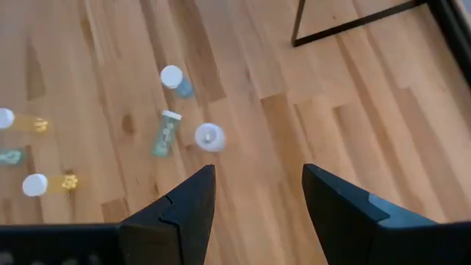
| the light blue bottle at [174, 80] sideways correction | Left by 93mm |
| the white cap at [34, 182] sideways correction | Left by 263mm |
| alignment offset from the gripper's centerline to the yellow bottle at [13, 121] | Left by 316mm, down by 42mm |
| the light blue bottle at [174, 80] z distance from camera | 294mm |
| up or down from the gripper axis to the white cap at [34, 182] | Down |
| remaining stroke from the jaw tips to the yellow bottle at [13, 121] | 205mm |
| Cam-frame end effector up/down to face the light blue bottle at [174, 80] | Up |
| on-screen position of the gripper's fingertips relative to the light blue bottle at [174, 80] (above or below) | Below |
